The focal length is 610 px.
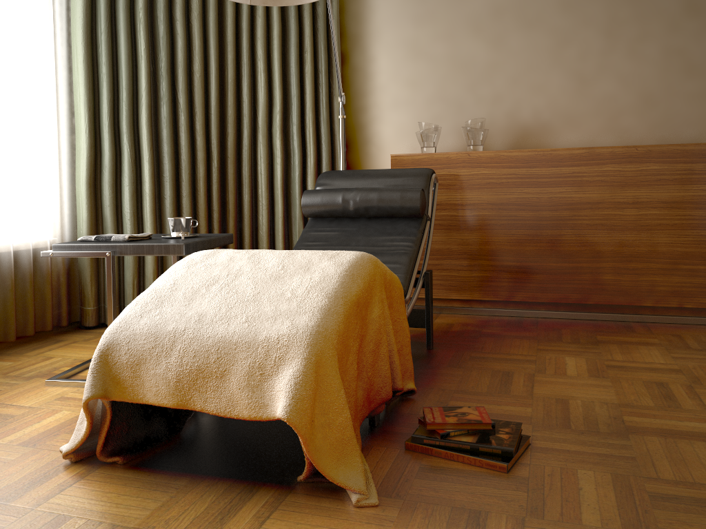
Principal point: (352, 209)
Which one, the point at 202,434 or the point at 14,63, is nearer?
the point at 202,434

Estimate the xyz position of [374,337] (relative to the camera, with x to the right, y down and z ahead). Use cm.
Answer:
(6, 36, 172)

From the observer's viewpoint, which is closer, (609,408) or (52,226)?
(609,408)

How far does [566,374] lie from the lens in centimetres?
226

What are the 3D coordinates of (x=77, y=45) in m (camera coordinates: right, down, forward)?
(-1.40, -0.83, 3.09)

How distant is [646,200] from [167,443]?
2510 mm

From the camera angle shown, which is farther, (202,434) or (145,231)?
(145,231)

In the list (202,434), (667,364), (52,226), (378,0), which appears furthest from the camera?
(378,0)

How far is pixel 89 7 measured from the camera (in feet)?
10.1

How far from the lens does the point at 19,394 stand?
2.14 m

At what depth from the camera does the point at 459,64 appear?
3.75 m

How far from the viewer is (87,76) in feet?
10.1

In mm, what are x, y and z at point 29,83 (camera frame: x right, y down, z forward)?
(-1549, -604, 2913)

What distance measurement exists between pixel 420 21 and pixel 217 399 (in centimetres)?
299

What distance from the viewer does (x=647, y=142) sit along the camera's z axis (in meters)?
3.45

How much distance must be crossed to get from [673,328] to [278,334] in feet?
7.58

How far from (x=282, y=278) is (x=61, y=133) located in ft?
6.45

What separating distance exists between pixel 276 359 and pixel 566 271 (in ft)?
7.25

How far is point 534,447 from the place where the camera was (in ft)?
5.34

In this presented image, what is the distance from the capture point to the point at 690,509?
130 centimetres

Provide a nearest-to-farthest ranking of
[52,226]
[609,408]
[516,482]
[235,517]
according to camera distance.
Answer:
[235,517] < [516,482] < [609,408] < [52,226]

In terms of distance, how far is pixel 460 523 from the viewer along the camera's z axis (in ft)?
4.15

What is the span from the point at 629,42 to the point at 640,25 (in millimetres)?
105
